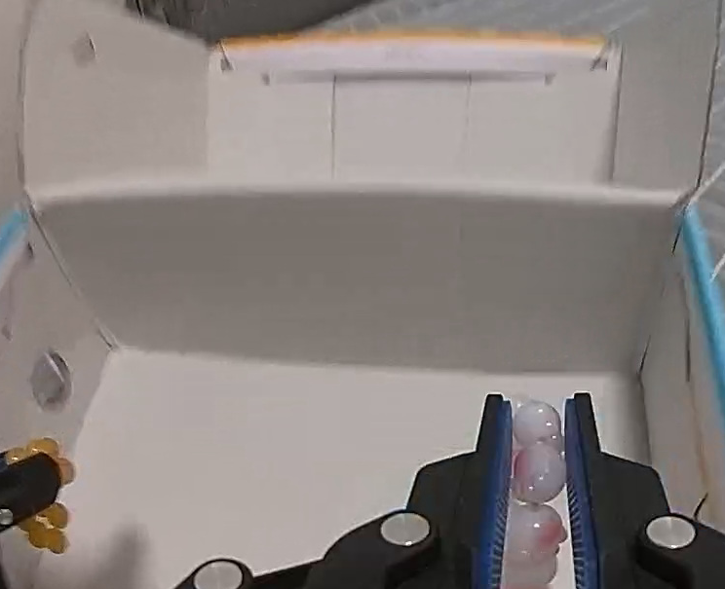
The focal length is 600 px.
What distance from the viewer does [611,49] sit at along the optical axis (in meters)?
0.409

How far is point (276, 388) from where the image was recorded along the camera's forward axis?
33.2 cm

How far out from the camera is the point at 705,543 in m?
0.063

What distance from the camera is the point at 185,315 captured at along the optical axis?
33.2 cm

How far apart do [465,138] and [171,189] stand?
10.02 inches

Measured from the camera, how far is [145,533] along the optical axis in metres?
0.284

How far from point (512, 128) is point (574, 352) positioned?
216 mm

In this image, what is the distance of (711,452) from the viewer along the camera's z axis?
0.165 metres

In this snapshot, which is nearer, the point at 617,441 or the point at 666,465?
the point at 666,465

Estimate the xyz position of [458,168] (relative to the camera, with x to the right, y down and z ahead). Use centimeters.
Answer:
(7.2, -9.7, 45.1)

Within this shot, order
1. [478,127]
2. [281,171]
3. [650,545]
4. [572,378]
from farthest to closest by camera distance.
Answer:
[281,171] → [478,127] → [572,378] → [650,545]

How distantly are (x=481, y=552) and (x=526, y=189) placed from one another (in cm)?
18.1

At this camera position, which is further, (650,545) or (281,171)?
(281,171)

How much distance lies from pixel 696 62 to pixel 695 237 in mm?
83

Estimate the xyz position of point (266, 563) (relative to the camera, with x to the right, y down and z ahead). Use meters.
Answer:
(-0.052, 0.125, 0.264)

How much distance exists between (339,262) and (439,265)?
1.84 inches

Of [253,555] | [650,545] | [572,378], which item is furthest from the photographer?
[572,378]

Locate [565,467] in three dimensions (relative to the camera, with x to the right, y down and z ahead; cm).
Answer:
(3.7, 3.3, 10.5)

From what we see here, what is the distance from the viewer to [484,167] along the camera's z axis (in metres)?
0.446

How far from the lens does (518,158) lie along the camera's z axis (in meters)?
0.439

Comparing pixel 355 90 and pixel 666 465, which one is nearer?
pixel 666 465

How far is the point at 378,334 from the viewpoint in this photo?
12.14 inches

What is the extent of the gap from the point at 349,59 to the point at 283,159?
0.095 meters
